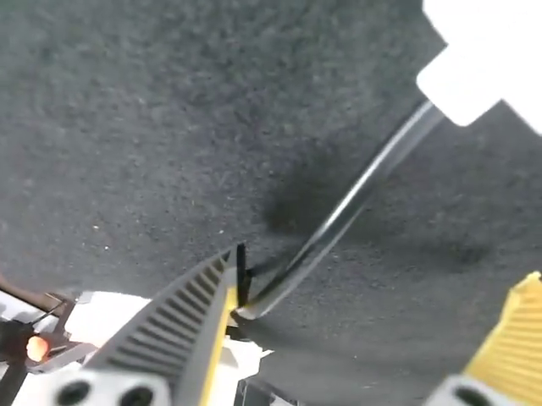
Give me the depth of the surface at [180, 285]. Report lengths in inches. 4.0 inches
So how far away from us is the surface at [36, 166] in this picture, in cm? 12.6 centimetres
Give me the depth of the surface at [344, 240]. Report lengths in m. 0.131 metres
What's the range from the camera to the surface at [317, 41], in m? 0.080 metres
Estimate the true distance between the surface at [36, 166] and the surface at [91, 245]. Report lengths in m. 0.044 metres
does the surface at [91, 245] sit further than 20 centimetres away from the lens no
